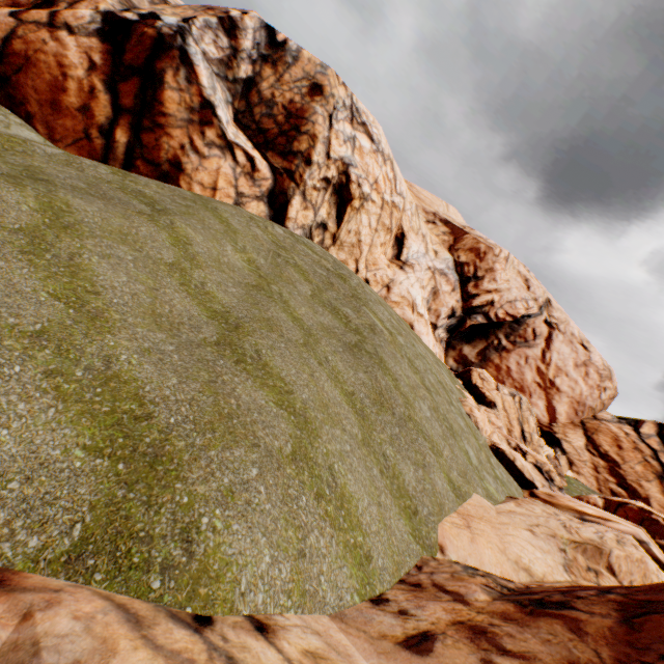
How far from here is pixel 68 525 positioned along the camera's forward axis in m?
3.28

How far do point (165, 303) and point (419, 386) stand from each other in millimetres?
10269

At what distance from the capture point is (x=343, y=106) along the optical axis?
22031mm

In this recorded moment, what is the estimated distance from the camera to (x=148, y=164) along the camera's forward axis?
18.2 metres

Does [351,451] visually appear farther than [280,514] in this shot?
Yes

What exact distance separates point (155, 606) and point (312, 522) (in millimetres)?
2442

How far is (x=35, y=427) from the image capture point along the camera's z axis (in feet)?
12.6

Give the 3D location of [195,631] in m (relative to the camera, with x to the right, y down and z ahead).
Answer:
(-1.14, 2.50, 2.78)

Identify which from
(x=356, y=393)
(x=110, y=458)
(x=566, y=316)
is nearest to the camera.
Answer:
(x=110, y=458)

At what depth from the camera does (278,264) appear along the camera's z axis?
14.7 metres

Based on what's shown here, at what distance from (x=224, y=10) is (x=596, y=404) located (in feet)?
166

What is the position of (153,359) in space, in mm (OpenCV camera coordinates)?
(-3135, 482, 5816)

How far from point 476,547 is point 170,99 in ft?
77.2

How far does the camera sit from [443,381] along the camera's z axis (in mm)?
18281

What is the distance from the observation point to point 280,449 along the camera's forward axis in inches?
222

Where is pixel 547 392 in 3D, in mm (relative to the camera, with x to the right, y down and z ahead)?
(24438, 6890, 37688)

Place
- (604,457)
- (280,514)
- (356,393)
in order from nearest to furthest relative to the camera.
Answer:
(280,514)
(356,393)
(604,457)

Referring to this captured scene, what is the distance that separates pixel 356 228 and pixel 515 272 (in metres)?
22.9

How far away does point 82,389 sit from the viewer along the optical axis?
14.9 feet

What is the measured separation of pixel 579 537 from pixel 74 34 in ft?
102

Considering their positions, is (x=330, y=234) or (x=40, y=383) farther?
(x=330, y=234)

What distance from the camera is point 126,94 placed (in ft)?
58.9

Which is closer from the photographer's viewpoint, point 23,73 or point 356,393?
point 356,393
